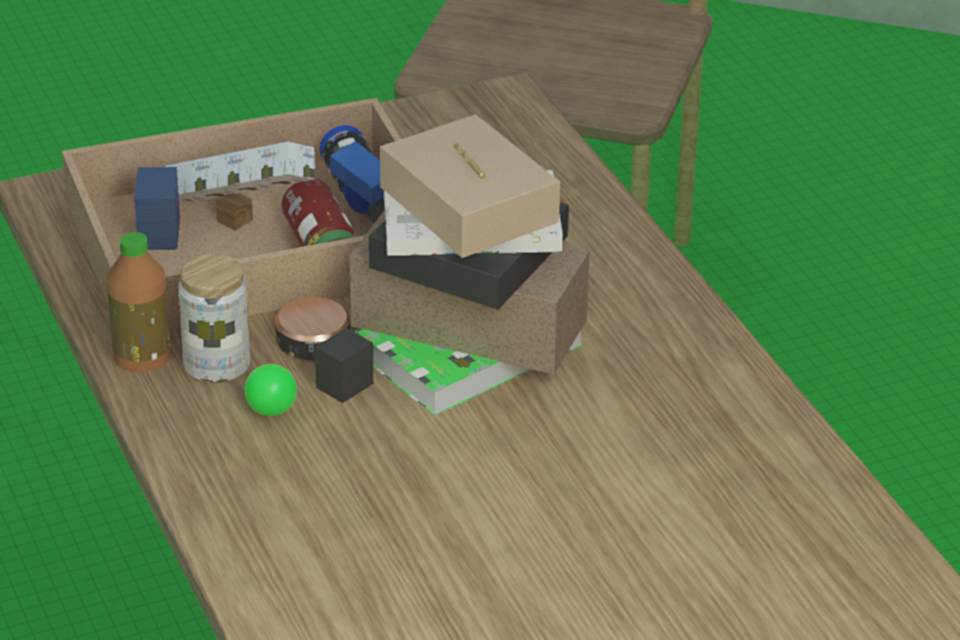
The distance between the lens and the can @ (308, 325) is 3.0 metres.
The camera sees the jar @ (214, 318) at a depth of 2.9 metres.
Looking through the camera, pixel (505, 630) is about 2.7 metres away.
The distance from the camera to the block @ (158, 206) comes out to 3.2 metres.
From the viewpoint of this photo, pixel (362, 265) is 3.0 metres away.
distance from the jar @ (214, 318) to pixel (420, 326) is roughly 0.2 metres
